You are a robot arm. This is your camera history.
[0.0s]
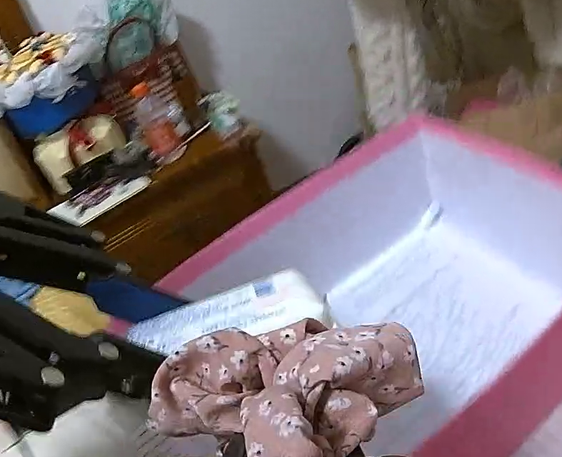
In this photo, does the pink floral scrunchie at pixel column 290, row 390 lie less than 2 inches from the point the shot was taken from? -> No.
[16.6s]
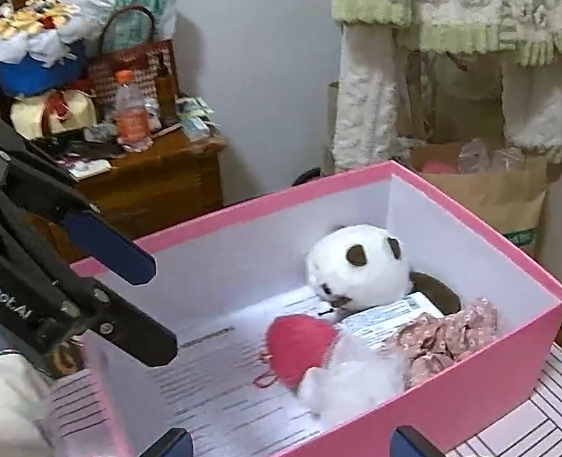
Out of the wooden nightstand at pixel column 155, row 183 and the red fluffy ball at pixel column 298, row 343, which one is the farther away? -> wooden nightstand
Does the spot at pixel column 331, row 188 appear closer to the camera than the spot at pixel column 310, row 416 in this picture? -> No.
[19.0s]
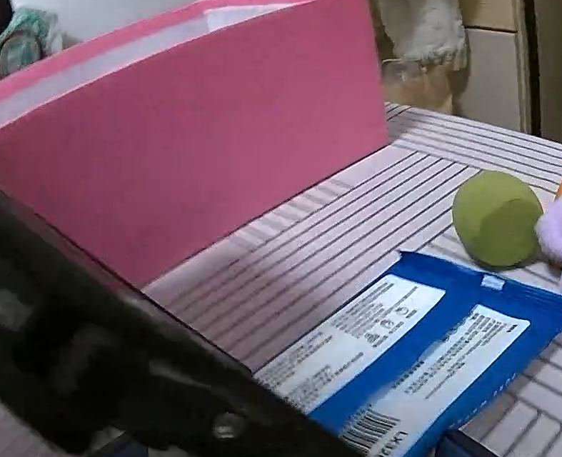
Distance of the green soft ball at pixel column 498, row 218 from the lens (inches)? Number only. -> 8.2
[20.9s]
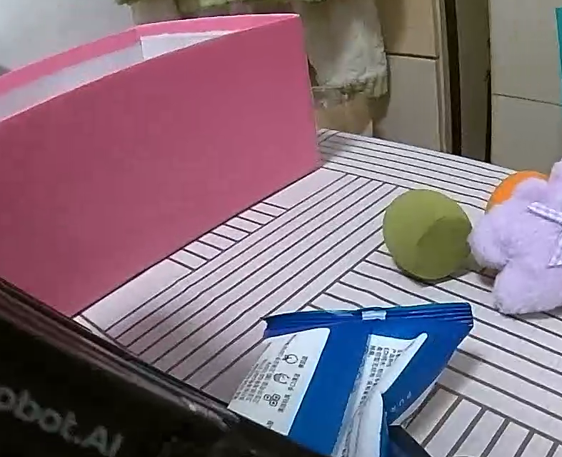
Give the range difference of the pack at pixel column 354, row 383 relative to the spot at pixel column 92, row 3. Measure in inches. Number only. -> -46.2
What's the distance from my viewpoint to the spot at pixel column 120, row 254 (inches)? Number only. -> 10.5
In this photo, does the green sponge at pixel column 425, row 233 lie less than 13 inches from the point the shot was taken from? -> Yes.
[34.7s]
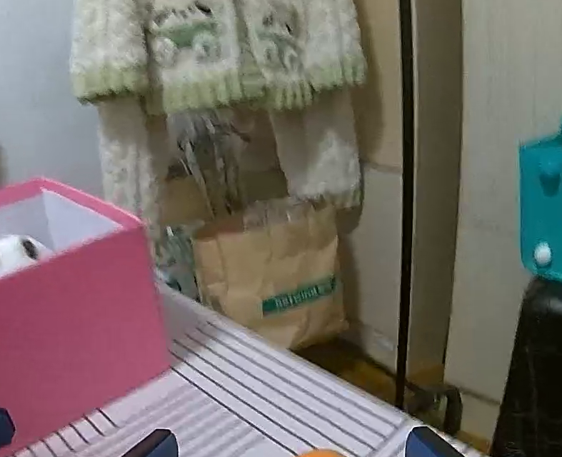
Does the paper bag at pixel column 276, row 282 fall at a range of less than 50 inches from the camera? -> Yes.
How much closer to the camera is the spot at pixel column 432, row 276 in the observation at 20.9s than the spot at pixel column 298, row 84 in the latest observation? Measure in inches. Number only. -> 30.5
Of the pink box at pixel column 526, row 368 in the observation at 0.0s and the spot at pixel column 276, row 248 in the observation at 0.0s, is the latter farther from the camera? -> Yes.
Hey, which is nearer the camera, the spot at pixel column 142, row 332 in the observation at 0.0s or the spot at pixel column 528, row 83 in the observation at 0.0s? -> spot at pixel column 142, row 332 in the observation at 0.0s
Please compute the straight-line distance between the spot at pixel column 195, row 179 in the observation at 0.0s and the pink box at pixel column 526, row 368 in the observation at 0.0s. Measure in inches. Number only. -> 34.3
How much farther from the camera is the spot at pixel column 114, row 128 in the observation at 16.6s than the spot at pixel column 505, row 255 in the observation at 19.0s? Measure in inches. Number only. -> 34.0
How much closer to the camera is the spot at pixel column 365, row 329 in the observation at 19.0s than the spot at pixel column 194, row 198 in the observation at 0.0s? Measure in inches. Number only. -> 34.6
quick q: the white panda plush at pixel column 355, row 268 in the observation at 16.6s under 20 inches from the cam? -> Yes.
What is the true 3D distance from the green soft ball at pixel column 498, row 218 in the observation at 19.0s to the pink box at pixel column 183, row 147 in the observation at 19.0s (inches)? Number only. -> 5.9
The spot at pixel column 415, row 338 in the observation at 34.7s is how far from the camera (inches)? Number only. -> 50.0
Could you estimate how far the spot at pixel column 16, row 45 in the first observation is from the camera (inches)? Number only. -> 41.1
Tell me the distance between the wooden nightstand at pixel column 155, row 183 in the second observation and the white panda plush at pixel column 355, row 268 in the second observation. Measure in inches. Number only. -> 29.2
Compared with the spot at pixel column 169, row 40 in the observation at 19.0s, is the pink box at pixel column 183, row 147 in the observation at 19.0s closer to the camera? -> Yes.
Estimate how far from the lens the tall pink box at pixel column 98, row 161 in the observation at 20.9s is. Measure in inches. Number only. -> 9.7
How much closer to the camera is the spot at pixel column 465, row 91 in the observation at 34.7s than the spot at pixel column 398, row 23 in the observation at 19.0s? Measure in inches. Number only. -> 9.9
